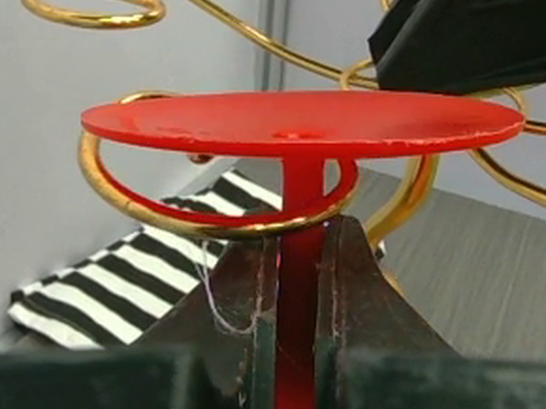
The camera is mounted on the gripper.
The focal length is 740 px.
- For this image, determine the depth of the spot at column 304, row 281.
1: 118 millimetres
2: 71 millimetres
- 1: 118 millimetres
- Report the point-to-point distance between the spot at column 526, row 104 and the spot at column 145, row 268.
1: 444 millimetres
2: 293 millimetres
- 1: 444 millimetres
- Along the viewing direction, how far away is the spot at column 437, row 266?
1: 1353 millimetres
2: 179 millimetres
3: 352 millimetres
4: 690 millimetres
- 4: 690 millimetres
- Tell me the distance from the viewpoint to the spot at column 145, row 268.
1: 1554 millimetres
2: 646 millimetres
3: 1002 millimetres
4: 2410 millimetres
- 2: 646 millimetres
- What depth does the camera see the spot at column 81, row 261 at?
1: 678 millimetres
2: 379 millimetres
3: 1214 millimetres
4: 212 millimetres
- 1: 678 millimetres
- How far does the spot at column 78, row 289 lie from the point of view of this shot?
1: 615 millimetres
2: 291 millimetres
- 1: 615 millimetres
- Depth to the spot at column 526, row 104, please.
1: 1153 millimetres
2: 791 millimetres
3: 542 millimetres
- 2: 791 millimetres
